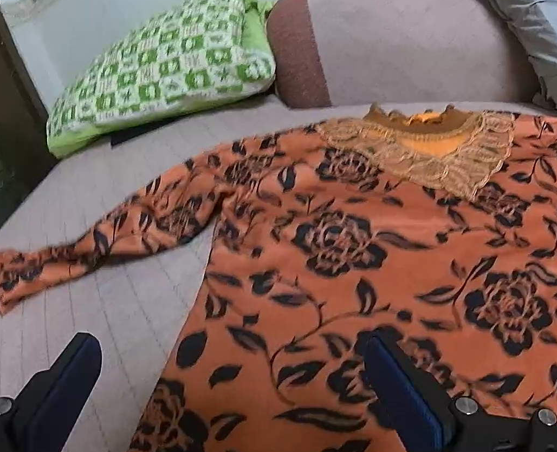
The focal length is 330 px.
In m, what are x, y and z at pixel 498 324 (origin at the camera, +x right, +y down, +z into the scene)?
(0.149, 0.062, 0.176)

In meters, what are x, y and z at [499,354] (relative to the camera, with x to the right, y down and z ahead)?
(0.140, 0.076, 0.159)

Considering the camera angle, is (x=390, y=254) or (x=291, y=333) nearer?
(x=291, y=333)

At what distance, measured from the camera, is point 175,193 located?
14.48 inches

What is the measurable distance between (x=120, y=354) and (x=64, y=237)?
0.729 feet

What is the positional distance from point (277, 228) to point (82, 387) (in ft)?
0.735

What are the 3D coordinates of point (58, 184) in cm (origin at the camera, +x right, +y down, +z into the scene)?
(-39.1, -7.9, 49.2)

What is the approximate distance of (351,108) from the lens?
51.8cm

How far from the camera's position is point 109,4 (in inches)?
27.72

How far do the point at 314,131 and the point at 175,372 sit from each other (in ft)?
1.118

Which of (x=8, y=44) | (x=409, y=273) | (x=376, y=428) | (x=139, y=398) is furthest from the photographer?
(x=8, y=44)

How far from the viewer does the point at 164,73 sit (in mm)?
525

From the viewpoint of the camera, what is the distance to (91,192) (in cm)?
42.7

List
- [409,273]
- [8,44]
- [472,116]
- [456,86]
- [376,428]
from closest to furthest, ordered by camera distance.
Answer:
[376,428] → [409,273] → [472,116] → [456,86] → [8,44]

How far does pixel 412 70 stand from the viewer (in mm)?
524

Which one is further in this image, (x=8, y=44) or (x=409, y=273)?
(x=8, y=44)

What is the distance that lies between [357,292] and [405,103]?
1.475ft

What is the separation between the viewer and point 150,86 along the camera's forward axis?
0.531 meters

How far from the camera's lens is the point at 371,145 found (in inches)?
15.06

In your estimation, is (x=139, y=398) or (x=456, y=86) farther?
(x=456, y=86)

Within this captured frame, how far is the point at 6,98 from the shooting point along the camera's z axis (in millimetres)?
701

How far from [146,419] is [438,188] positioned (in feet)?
1.033

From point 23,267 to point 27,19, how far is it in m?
0.974
